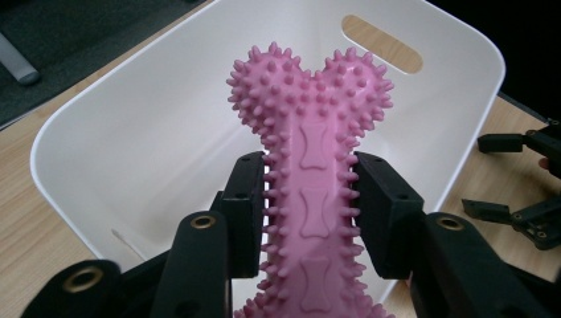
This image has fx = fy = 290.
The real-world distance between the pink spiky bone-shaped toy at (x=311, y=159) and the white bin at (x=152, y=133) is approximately 6.7 inches.
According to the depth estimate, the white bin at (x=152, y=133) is 8.5 inches from the camera.
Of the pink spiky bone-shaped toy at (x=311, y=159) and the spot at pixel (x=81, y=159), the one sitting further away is the spot at pixel (x=81, y=159).
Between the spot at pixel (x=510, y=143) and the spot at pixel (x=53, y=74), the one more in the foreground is the spot at pixel (x=510, y=143).
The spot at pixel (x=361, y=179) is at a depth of 3.5 inches.
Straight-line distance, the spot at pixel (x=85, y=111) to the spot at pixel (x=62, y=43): 51.8 inches.
